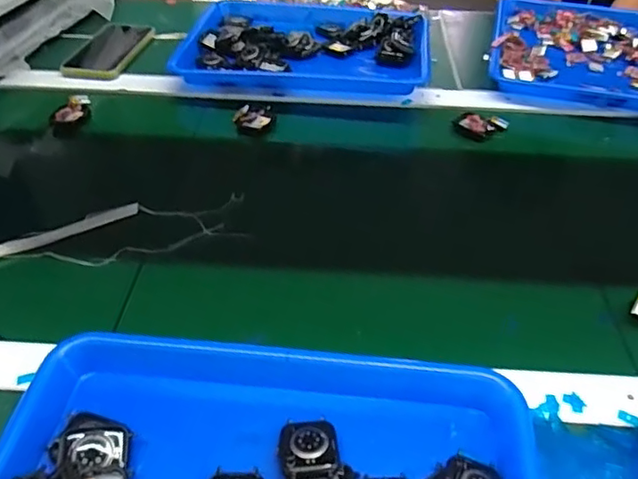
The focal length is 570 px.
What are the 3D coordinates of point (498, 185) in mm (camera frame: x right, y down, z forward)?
(220, -66, 693)

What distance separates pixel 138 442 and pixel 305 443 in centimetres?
11.2

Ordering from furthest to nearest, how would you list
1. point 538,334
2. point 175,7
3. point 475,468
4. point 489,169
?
point 175,7 > point 489,169 > point 538,334 > point 475,468

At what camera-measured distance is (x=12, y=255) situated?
0.520 meters

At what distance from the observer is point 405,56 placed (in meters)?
0.751

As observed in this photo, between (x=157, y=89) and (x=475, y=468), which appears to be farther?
(x=157, y=89)

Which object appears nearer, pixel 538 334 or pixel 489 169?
pixel 538 334

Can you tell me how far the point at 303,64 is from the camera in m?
0.767

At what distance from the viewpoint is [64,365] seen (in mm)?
401

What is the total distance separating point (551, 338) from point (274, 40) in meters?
0.515

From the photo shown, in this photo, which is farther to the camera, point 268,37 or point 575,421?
point 268,37

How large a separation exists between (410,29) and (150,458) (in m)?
0.648

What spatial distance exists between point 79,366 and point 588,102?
0.649 meters

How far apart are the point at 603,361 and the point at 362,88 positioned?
0.418 meters

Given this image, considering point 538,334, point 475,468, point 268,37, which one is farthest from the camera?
point 268,37

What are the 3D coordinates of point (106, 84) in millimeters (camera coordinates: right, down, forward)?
(-273, -200, 735)

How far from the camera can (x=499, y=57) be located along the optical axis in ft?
2.492

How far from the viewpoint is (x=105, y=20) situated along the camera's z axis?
0.881m

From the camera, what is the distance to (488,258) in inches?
28.20

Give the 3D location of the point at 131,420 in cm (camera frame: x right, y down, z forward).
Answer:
(-12.8, 12.4, 39.2)

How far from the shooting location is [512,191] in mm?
689

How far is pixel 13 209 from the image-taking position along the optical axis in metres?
0.866

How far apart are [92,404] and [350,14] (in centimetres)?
68.3
